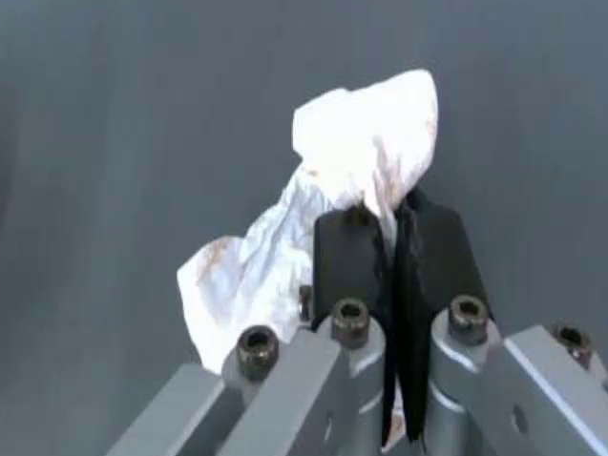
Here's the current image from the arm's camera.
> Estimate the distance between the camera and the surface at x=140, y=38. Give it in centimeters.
About 15.2 centimeters.
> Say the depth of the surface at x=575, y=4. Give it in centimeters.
About 13.8 centimeters.
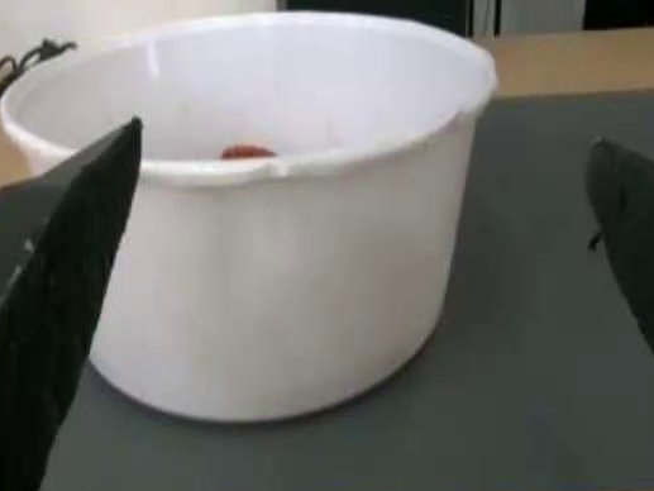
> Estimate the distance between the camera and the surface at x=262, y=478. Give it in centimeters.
About 24.1 centimeters.
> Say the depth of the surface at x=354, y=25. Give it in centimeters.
About 37.6 centimeters.
